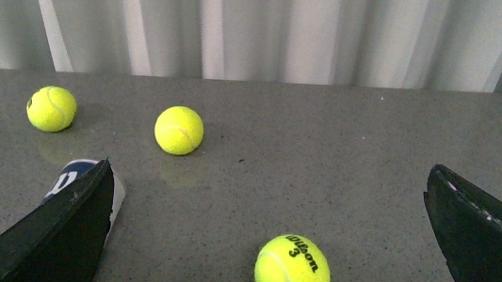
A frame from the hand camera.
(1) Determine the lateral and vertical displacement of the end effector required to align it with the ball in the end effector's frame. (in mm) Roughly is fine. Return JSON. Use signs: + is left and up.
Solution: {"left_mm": -42, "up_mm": -227}
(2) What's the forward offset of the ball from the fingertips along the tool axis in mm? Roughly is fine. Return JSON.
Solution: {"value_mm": 122}
